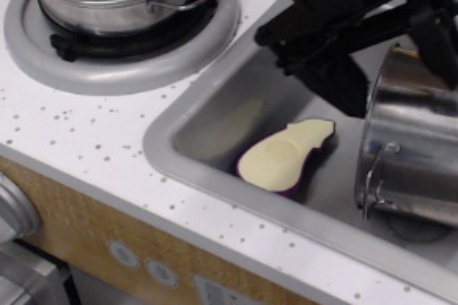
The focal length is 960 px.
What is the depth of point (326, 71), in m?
0.471
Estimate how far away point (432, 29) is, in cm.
43.4
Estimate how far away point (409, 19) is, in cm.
44.0
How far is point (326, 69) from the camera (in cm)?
47.1
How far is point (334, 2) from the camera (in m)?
0.432
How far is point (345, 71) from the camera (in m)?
0.488
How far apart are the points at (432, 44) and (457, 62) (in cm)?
1.8
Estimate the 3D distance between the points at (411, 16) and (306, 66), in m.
0.061
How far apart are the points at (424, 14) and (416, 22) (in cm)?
0.5
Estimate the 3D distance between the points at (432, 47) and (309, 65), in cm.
6.1
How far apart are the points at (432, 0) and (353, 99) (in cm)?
7.6
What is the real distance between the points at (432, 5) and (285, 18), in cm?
7.5
